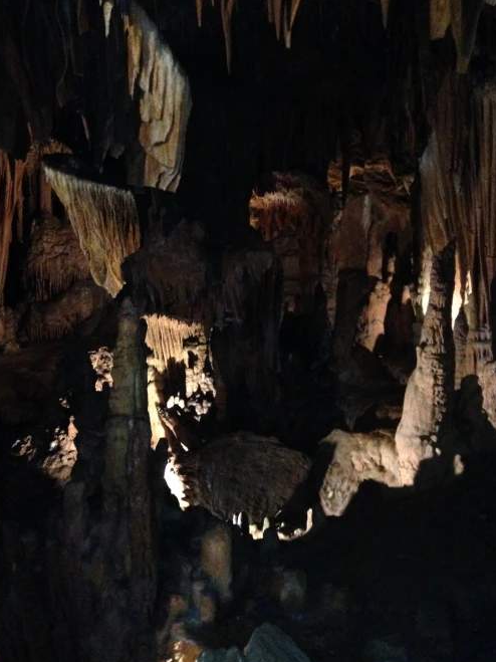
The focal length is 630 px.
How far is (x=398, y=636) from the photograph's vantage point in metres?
4.42

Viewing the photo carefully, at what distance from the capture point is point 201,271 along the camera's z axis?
30.1ft

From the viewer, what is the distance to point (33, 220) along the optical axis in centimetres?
911

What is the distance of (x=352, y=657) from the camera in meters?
4.37

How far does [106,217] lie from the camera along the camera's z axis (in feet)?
28.7

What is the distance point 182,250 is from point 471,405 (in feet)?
14.9

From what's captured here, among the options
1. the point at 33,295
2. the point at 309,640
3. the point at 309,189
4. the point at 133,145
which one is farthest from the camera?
the point at 309,189

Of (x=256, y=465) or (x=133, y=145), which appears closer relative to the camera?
(x=133, y=145)

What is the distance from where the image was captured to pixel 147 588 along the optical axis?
4677mm

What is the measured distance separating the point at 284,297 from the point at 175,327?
3.26 m

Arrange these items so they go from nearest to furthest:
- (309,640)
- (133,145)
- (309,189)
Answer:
(309,640) → (133,145) → (309,189)

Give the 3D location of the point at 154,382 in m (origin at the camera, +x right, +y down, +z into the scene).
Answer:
(-1.40, 0.76, 9.38)

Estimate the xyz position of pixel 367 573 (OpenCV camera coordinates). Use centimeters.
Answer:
(100, 202, 528)

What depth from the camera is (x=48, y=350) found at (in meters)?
9.24

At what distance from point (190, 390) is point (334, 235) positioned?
158 inches

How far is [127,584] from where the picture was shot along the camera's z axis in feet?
15.4

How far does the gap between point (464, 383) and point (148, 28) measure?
4639 millimetres

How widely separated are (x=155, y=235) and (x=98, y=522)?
197 inches

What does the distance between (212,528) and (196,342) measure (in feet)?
15.5

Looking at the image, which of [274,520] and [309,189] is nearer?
[274,520]

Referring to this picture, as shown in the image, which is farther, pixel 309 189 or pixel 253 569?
pixel 309 189

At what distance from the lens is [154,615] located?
15.3ft

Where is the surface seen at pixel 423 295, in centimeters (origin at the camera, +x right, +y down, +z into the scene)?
(242, -49, 866)
